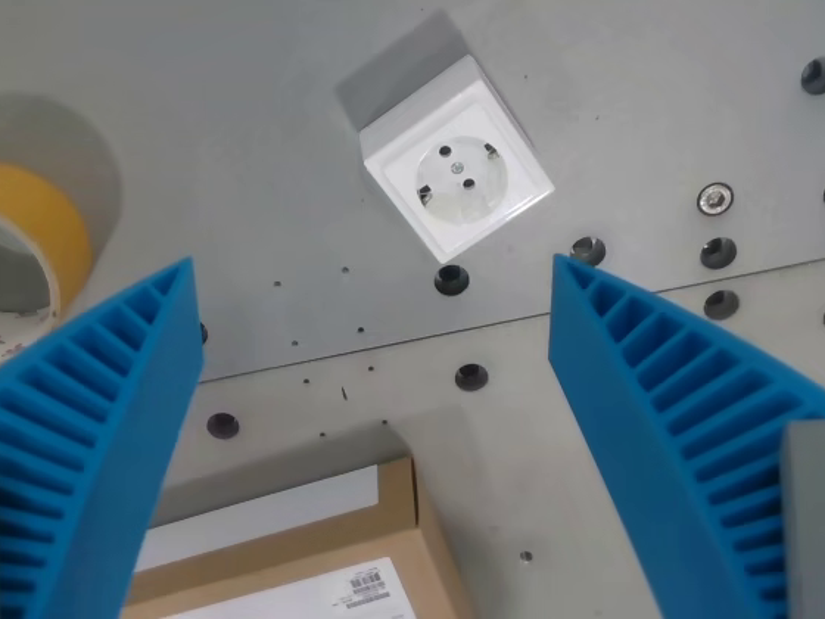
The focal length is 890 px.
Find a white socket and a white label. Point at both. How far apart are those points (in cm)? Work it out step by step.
White socket: at (450, 155), depth ≈ 39.7 cm
White label: at (364, 590), depth ≈ 46.8 cm
Offset in the image plane ≈ 22.2 cm
Depth offset = 46.8 - 39.7 = 7.1 cm
Straight-line distance = √(offset in the image plane² + depth offset²) = √(22.2² + 7.1²) = 23.3 cm
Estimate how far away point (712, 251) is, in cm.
45.9
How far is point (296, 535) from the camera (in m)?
0.474
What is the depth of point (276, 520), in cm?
49.1
